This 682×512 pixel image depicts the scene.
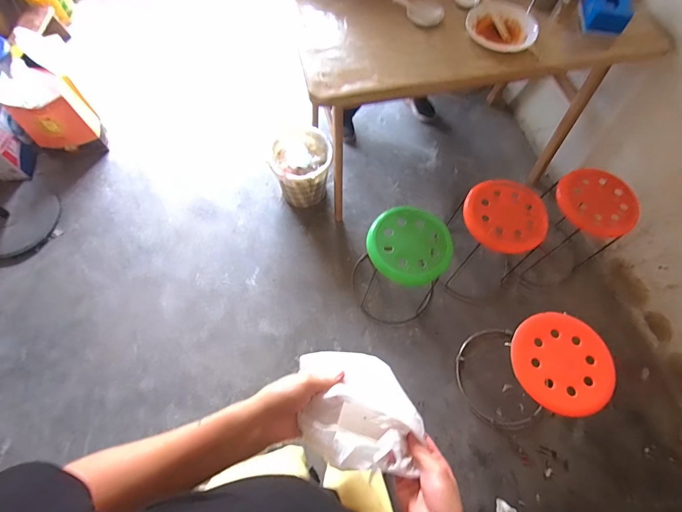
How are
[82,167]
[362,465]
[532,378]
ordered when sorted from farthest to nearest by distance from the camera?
[82,167] → [532,378] → [362,465]

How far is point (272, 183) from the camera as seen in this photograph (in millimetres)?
1682

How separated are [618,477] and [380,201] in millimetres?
1374

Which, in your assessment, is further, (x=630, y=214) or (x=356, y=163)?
(x=356, y=163)

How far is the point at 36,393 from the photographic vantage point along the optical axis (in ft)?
4.360

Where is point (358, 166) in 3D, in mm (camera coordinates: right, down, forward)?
(83, -431, 1718)

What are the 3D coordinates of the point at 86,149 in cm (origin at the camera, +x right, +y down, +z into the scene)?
(-117.5, -49.1, 164.5)

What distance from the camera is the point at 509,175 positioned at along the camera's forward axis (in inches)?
67.44

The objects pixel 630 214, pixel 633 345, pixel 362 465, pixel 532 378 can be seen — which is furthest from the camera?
pixel 633 345

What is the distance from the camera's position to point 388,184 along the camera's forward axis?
170.4 cm

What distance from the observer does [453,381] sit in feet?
4.611

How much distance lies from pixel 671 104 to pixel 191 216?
1.893 m

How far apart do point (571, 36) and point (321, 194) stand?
1049 millimetres

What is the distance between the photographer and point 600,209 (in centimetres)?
127.8

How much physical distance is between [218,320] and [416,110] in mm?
1385

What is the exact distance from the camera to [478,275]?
159.7 centimetres

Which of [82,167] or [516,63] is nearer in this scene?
[516,63]

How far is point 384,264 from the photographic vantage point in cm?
115.0

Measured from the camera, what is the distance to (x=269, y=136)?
83.48 inches

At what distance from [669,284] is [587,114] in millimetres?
717

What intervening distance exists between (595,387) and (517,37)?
104.4 centimetres

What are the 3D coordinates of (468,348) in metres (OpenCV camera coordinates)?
(0.511, 0.369, 1.424)

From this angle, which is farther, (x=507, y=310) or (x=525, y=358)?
(x=507, y=310)
